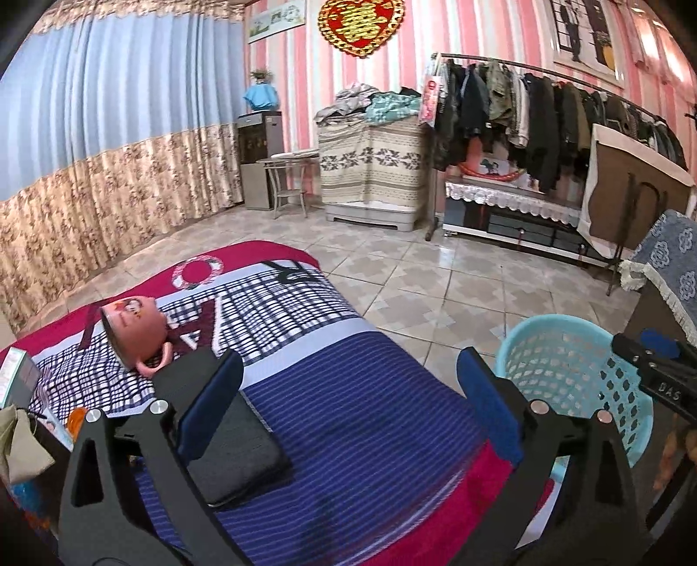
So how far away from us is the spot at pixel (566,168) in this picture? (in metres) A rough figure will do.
about 1.41 m
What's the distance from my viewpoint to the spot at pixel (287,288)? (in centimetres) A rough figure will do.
about 34 cm
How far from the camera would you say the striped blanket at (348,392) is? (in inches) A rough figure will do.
about 9 in
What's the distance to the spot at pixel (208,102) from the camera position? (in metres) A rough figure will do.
about 1.96 m
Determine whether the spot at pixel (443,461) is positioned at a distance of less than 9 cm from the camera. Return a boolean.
false
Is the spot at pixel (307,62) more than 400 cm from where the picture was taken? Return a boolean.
false
